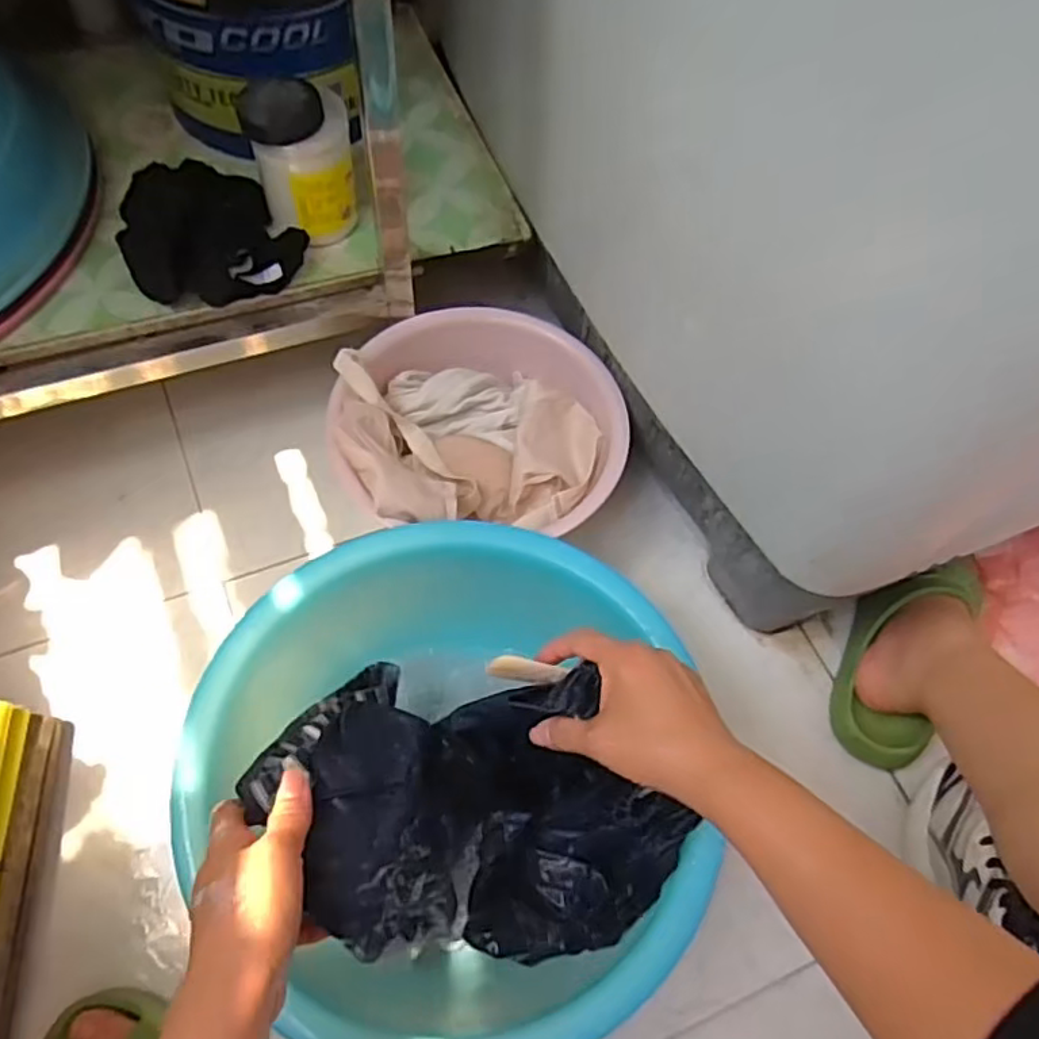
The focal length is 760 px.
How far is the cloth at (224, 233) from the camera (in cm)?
64.5
